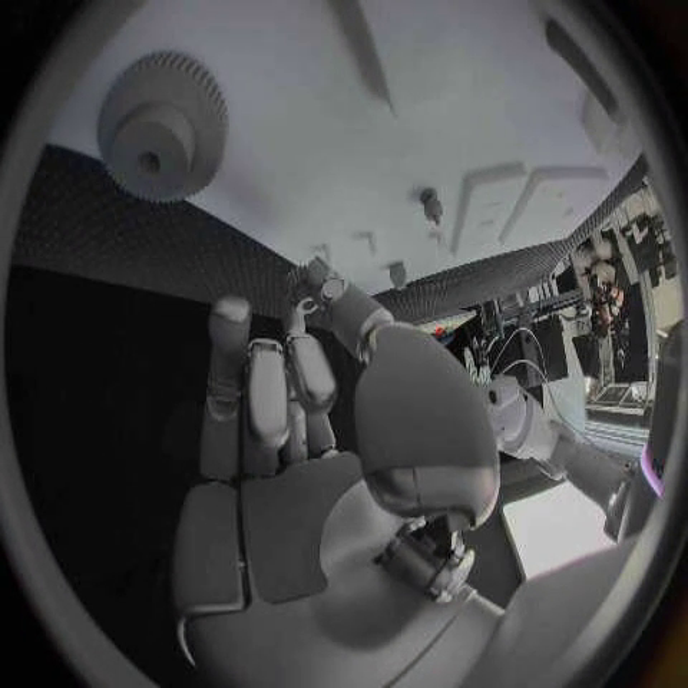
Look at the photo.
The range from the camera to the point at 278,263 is 18 centimeters.
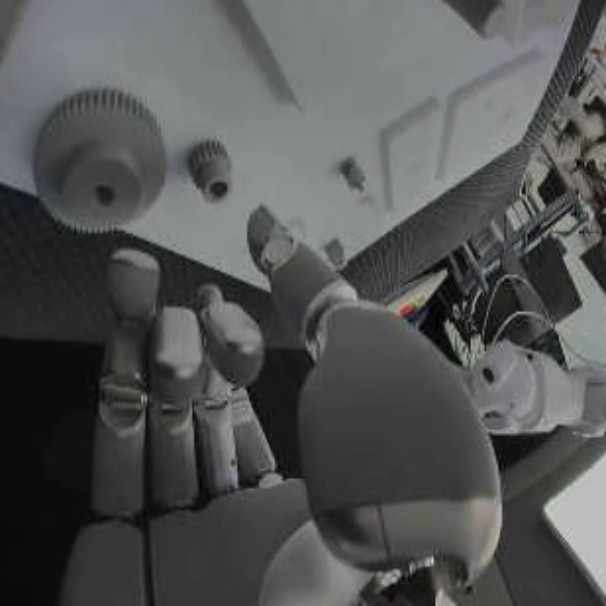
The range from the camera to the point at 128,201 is 10 centimeters.
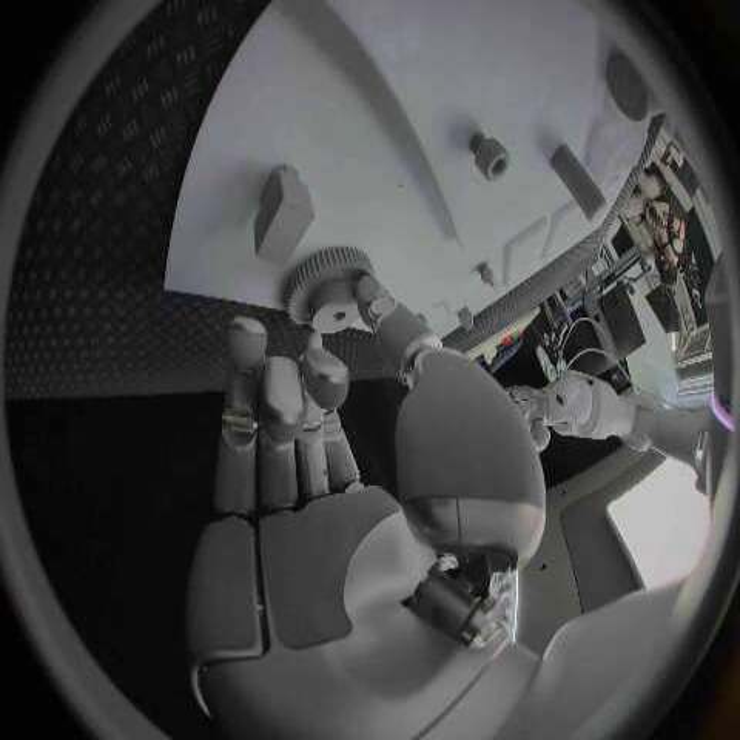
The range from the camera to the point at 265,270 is 10 centimeters.
